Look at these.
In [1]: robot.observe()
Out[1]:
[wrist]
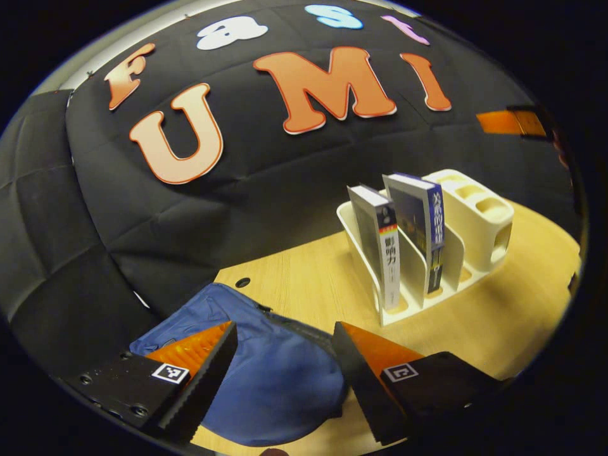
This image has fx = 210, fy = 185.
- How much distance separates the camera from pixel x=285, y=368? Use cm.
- The depth is 23.6 cm.
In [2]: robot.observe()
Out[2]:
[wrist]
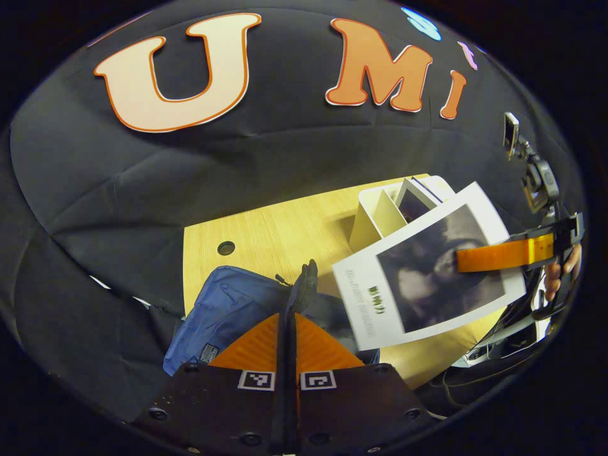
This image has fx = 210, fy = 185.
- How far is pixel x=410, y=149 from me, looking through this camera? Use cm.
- About 68.6 cm.
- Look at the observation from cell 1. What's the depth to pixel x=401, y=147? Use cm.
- Its depth is about 59.1 cm.
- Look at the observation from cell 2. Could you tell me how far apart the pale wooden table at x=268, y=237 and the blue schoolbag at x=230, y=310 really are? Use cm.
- Around 31.6 cm.
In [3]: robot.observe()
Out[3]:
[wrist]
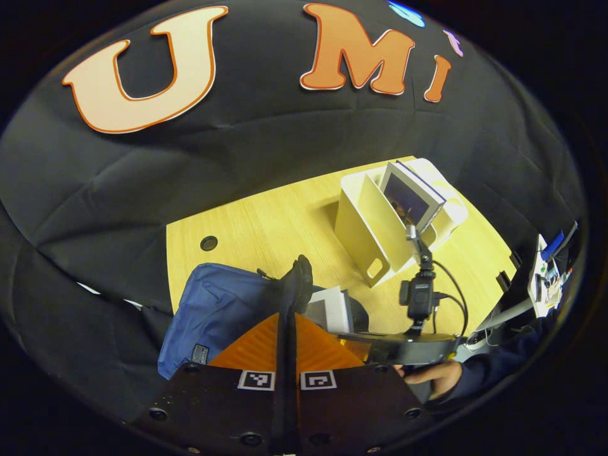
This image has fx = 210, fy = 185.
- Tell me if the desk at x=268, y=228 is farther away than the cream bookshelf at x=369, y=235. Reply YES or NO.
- YES
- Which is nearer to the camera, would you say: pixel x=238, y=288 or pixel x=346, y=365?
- It's pixel x=346, y=365.
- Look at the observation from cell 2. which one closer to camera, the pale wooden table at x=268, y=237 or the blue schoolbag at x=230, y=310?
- Pretty sure it's the blue schoolbag.
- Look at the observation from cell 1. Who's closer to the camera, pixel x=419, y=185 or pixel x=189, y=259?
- Looks like pixel x=419, y=185.
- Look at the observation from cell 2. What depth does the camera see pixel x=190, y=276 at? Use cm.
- I'd estimate 52.9 cm.
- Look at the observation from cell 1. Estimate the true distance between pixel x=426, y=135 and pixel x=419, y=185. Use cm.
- Roughly 47.8 cm.
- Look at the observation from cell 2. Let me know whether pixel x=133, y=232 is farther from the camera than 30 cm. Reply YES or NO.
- YES
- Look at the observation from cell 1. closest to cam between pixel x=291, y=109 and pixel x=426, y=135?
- Pixel x=291, y=109 is the nearer one.
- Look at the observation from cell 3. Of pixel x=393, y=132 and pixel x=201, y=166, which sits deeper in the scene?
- Pixel x=393, y=132 is farther.
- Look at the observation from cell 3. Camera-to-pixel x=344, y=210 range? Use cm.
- That's 50.4 cm.
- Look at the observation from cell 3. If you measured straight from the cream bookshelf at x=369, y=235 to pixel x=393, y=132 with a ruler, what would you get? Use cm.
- It's about 54.2 cm.
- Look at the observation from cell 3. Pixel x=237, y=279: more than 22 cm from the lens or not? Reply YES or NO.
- YES
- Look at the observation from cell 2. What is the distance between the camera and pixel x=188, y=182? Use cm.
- Estimated at 46.1 cm.
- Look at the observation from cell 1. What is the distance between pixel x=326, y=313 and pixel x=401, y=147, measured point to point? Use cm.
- Around 63.2 cm, point to point.
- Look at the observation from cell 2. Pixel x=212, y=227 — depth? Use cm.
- It's roughly 65.2 cm from the lens.
